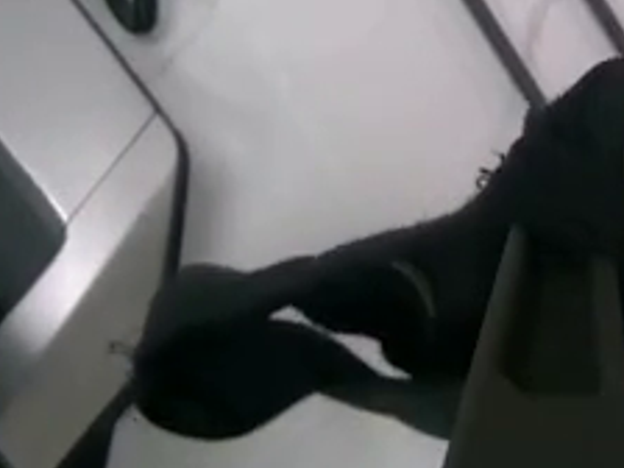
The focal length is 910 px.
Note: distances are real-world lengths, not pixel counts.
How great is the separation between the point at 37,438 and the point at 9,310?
0.081 m

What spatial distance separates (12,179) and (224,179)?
30.7 cm

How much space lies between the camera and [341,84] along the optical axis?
3.129 ft

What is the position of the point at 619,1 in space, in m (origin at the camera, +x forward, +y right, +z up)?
(1.033, 0.370, 0.282)

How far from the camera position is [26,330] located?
24.38 inches

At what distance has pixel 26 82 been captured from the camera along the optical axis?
636 mm

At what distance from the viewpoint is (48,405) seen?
2.051 feet

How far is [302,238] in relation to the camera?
925 mm

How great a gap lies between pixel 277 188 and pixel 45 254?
1.083 feet

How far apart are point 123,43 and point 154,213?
0.324 metres

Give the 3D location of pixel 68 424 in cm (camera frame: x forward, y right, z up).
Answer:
(63.3, -14.7, -11.8)

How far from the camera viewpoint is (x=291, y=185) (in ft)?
3.057

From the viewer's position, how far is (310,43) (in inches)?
37.51

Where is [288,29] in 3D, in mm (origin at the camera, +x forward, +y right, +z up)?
(950, -23, 212)

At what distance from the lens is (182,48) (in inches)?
36.38

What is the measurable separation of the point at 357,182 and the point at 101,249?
0.365 m

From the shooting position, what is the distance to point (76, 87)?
0.644m
